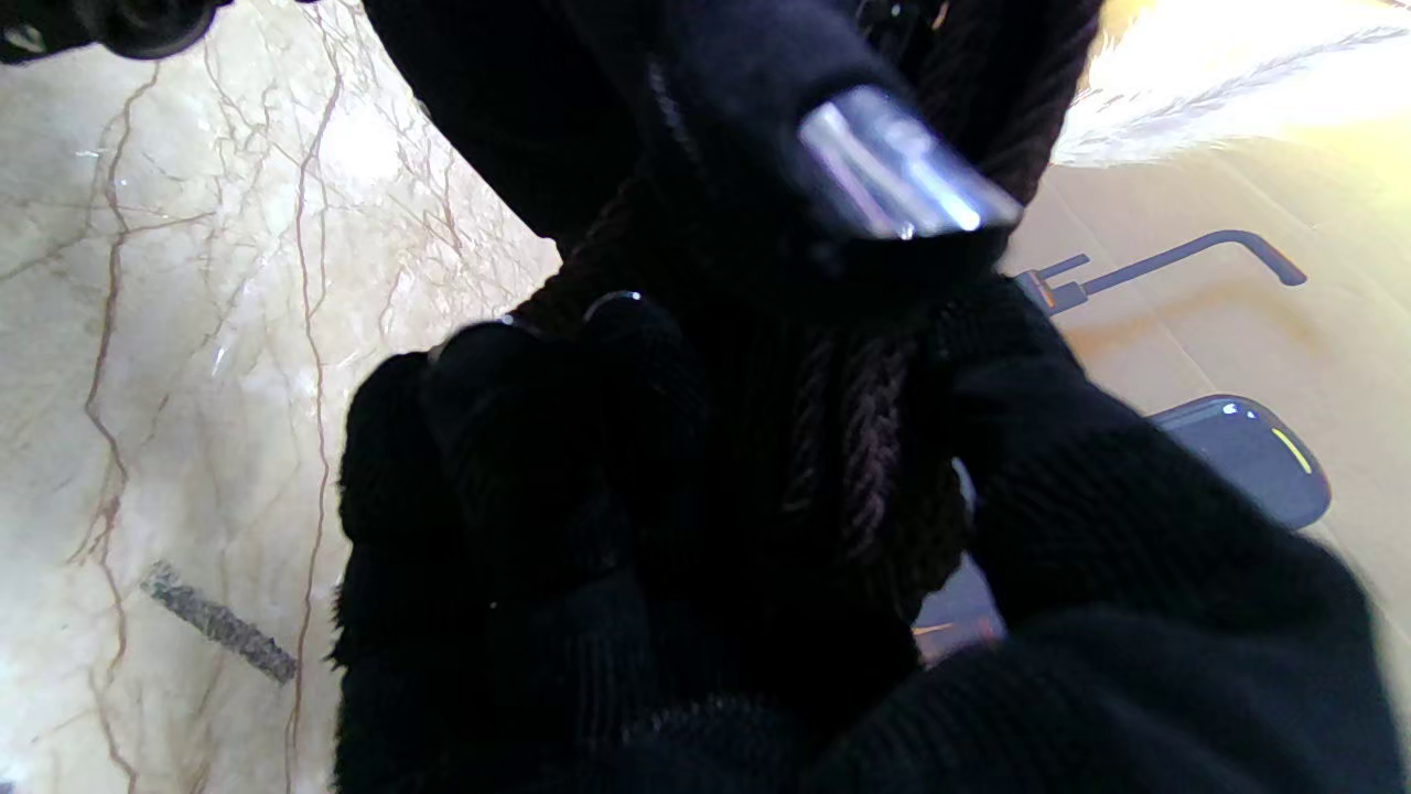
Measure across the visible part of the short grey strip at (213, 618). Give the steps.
Physical size ≈ 5.1 cm
Opposite edges: (150, 573), (295, 677)
Size in the image = √((295 - 150)² + (677 - 573)²) = 178 px
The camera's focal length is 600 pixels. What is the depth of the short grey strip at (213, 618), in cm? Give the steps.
Depth = focal length × physical size / size in the image = 600 × 5.1 / 178 = 17.2 cm
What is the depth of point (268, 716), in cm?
17.5
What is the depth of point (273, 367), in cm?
21.5
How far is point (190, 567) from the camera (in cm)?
16.9
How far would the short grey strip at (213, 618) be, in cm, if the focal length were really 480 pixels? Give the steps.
Depth = focal length × physical size / size in the image = 480 × 5.1 / 178 = 13.8 cm
